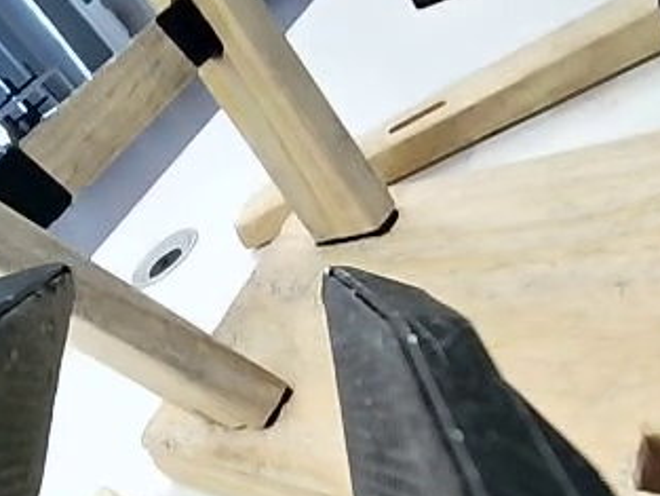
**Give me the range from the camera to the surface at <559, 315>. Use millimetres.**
176 mm

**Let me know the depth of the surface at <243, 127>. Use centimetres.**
25.0 cm

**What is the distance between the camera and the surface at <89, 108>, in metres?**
0.196 m

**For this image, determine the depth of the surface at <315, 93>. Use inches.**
9.4 in

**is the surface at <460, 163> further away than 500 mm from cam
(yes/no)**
no

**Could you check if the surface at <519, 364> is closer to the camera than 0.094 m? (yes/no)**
no

